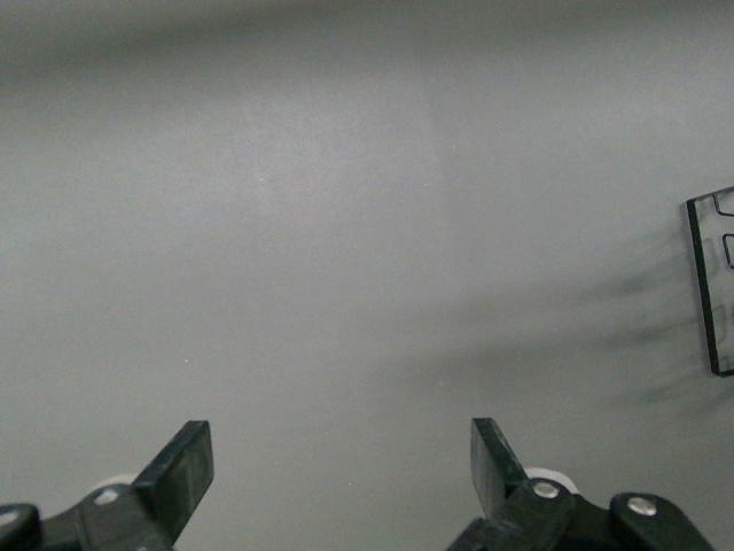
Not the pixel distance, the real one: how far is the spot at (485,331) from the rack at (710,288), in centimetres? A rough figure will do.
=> 28cm
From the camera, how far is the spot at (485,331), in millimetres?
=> 557mm
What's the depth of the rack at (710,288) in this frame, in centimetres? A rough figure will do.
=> 54cm
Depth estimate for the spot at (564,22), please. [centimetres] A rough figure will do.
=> 50cm
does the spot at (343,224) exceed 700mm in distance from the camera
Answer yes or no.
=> No
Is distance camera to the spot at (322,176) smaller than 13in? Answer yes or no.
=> No
